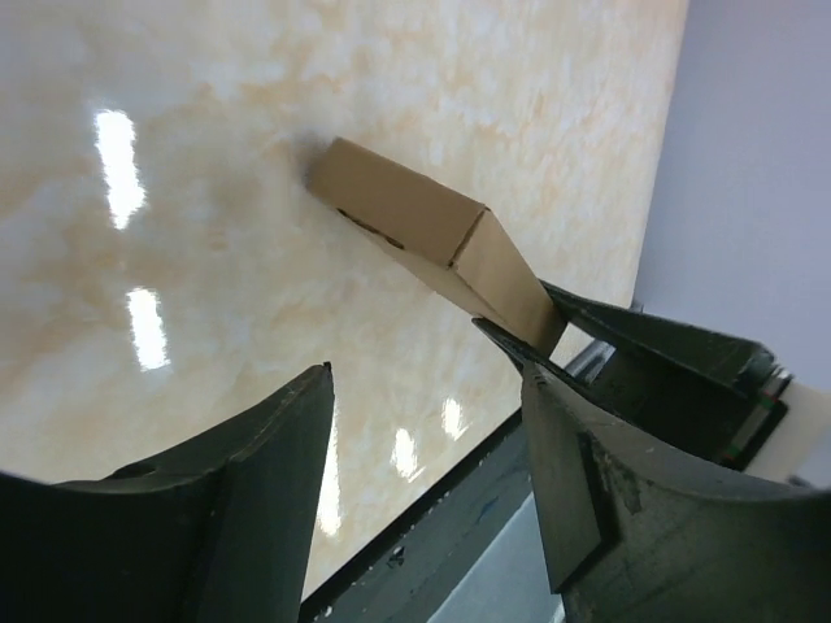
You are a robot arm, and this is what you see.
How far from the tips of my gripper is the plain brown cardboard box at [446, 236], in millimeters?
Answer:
51 mm
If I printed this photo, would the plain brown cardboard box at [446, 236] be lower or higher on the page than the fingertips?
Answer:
higher
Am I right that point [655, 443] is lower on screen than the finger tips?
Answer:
yes
